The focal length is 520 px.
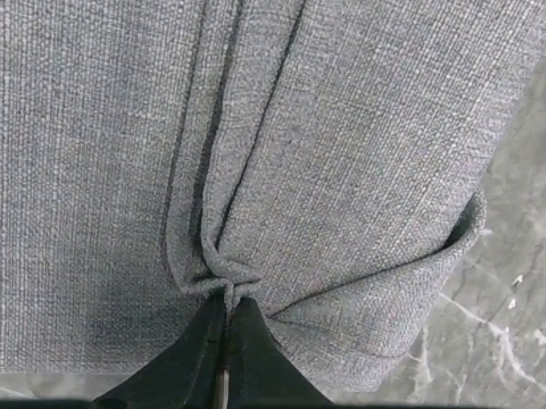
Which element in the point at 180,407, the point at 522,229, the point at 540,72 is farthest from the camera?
the point at 522,229

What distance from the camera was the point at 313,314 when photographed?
158mm

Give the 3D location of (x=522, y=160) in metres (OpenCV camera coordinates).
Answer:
(0.073, -0.012, 0.156)

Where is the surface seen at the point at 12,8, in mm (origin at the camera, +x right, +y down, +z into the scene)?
(-53, -40, 106)

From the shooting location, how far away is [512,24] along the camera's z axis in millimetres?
130

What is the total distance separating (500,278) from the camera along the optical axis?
0.585ft

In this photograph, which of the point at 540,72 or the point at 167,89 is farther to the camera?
the point at 540,72

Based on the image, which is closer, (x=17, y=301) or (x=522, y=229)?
(x=17, y=301)

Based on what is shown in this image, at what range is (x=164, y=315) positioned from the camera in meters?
0.147

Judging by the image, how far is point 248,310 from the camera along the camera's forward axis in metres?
0.129

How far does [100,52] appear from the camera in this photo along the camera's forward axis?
114 mm

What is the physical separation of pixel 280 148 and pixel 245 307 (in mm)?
41

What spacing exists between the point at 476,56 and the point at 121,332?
119 millimetres

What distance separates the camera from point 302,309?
0.156m

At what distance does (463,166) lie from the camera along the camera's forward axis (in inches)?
5.67

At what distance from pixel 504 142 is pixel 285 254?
0.069 meters

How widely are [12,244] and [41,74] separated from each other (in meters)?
0.043
